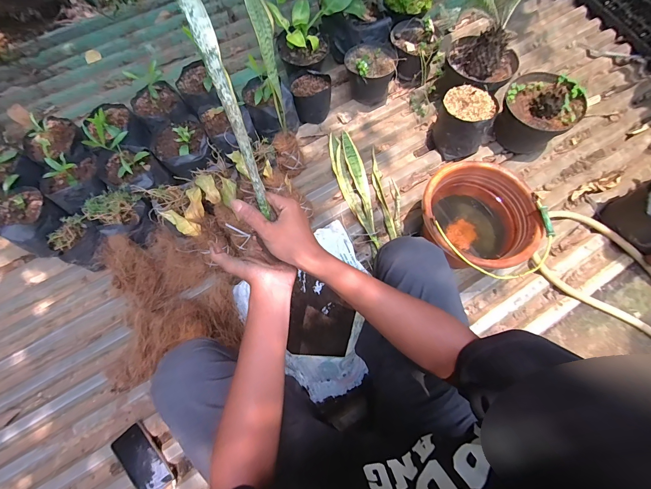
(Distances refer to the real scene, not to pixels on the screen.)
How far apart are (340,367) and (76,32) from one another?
1.592 m

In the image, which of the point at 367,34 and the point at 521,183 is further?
the point at 367,34

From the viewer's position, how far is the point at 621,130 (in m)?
1.048

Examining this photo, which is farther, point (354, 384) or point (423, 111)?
point (423, 111)

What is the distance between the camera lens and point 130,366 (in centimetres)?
70.8

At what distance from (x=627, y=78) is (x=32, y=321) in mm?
2178

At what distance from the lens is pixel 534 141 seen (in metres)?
0.961

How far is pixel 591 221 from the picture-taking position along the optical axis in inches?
34.26

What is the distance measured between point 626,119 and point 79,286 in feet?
6.173

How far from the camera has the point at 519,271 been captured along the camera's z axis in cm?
85.8

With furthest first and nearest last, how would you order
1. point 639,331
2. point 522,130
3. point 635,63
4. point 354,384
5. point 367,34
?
point 635,63 → point 367,34 → point 522,130 → point 639,331 → point 354,384

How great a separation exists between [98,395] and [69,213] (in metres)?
0.485

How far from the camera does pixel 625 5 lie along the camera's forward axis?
1206 millimetres

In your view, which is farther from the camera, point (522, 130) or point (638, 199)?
point (522, 130)

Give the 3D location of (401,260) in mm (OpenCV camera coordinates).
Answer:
(115, 25, 459)

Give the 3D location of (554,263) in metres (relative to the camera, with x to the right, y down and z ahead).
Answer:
(0.651, 0.053, 0.853)

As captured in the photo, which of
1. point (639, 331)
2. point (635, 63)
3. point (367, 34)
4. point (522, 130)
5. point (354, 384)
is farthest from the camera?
point (635, 63)

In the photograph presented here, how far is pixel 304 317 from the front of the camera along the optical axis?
784mm

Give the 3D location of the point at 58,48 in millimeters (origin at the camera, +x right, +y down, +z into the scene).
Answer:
(-1030, -755, 1158)

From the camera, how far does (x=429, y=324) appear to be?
387mm

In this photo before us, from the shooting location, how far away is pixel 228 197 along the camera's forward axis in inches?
28.19

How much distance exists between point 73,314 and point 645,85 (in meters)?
2.133

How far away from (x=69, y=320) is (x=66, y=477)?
0.378 meters
